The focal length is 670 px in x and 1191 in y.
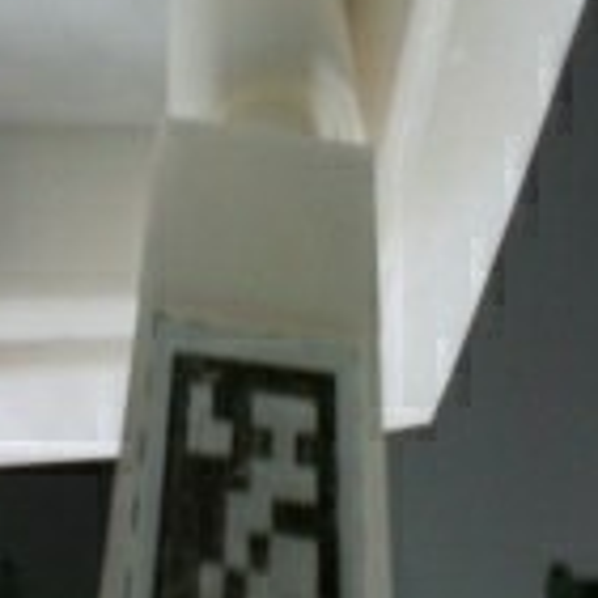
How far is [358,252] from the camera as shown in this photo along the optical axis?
0.10 m

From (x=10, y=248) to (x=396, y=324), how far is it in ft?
0.26

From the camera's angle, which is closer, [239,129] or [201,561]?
[201,561]

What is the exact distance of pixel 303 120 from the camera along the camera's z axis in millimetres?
103

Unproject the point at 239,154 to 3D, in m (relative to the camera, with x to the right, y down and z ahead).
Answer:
(-0.009, -0.012, 0.098)

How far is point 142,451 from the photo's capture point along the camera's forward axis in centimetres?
8.0

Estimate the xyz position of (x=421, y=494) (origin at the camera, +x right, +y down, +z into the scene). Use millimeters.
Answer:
(43, 38, 240)

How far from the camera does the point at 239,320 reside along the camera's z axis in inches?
3.48

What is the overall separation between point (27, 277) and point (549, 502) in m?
0.20

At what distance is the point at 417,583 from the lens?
0.902ft

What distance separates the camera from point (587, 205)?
0.585ft

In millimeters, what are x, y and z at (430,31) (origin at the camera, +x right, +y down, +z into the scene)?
(20, -23, 105)

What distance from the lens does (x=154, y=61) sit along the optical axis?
0.439 feet

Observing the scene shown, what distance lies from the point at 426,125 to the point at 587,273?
98 millimetres

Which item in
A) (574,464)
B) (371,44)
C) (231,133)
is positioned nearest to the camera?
(231,133)

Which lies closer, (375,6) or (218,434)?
(218,434)

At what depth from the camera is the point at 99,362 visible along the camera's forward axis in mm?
132

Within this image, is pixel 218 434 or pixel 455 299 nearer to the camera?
pixel 218 434

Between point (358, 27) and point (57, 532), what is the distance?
0.493ft

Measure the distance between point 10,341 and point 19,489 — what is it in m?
0.09

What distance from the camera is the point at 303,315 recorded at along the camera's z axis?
0.09 metres

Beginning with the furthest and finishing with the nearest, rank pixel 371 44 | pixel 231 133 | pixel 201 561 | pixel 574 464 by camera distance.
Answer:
1. pixel 574 464
2. pixel 371 44
3. pixel 231 133
4. pixel 201 561

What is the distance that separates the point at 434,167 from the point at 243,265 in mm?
43
